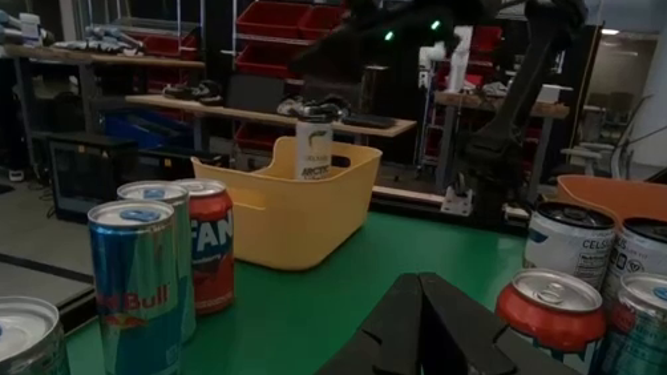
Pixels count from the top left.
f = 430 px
In this image, is the white can at pixel x=571, y=230 narrower than 36 mm? Answer: no
Could you estimate how far the blue-silver can at pixel x=169, y=193 is from the camera? (Unit: mm) Answer: About 344 mm from the camera.
Now find how far the blue-silver can at pixel x=169, y=193 is from the white can at pixel x=571, y=230. (Unit: mm) Answer: Just about 304 mm.
Depth-wise, the red can at pixel x=210, y=204 or the white can at pixel x=571, y=230: which comes first? Answer: The white can, it seems.
